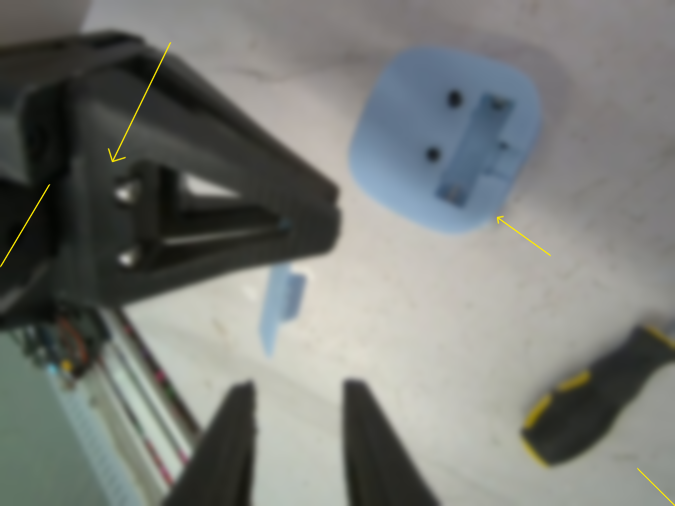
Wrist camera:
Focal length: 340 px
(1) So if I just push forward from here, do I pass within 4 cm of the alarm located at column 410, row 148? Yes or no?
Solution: no
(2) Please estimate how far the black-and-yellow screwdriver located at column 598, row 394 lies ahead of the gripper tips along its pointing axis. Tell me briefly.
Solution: Approximately 5.0 cm.
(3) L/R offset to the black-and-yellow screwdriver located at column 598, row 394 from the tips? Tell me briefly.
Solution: Maybe 14.8 cm to the right.
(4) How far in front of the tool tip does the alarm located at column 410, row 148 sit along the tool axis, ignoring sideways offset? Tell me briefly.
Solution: Estimated 12.8 cm.
